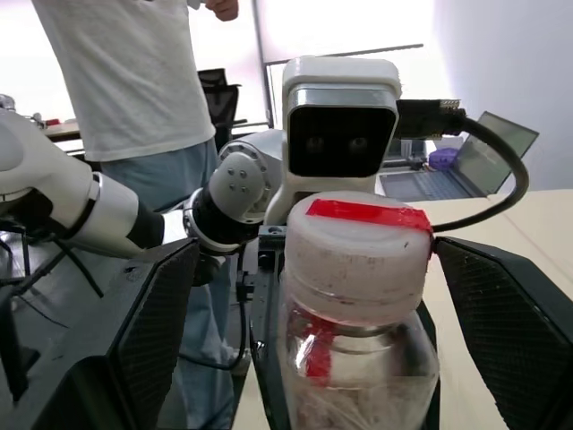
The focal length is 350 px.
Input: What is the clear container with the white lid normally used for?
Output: It is normally used for storing things.
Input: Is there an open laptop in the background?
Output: Yes, an open laptop is on the table in the background.
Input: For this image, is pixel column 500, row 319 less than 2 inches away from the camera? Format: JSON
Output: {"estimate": false}
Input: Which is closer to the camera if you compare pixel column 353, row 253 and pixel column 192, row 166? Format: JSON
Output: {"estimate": "pixel column 353, row 253"}
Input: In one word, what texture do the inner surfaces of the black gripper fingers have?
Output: Ridged
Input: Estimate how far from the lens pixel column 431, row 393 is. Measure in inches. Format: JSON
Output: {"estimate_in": 3.9}
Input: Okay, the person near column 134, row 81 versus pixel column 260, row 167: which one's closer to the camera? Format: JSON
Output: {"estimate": "pixel column 260, row 167"}
